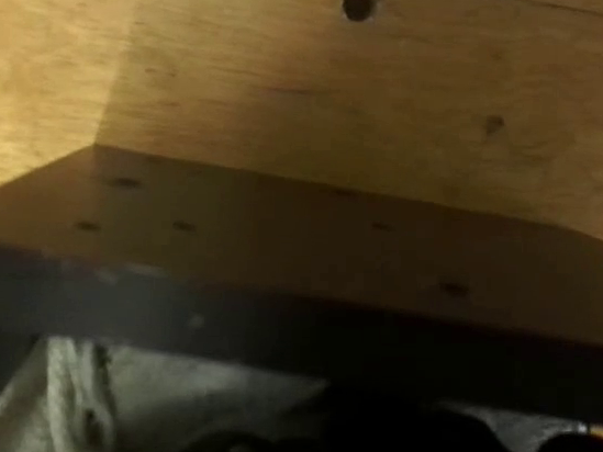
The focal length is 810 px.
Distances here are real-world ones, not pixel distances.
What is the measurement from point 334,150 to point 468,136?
0.04 m

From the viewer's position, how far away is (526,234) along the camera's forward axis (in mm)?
202

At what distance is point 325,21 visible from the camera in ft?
0.72

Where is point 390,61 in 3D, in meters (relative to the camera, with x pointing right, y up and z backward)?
(0.023, 0.043, -0.222)

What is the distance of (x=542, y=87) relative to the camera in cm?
22.7

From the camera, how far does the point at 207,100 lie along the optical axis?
0.22 m

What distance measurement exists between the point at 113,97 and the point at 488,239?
0.10 meters

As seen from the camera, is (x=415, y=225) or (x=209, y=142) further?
(x=209, y=142)

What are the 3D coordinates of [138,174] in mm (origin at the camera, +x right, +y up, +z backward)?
(-36, 11, -175)

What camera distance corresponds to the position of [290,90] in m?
0.22

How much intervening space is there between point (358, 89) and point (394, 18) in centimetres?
2.0

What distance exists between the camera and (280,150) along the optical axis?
223 millimetres

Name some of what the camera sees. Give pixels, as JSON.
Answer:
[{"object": "greyish-white cloth", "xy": [149, 387]}]

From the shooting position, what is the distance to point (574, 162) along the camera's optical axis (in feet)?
0.76

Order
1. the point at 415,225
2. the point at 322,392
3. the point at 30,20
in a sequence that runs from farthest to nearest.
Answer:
1. the point at 30,20
2. the point at 415,225
3. the point at 322,392

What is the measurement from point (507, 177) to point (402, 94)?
37 mm

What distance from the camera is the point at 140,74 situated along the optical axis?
8.52 inches

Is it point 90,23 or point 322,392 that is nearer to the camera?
point 322,392
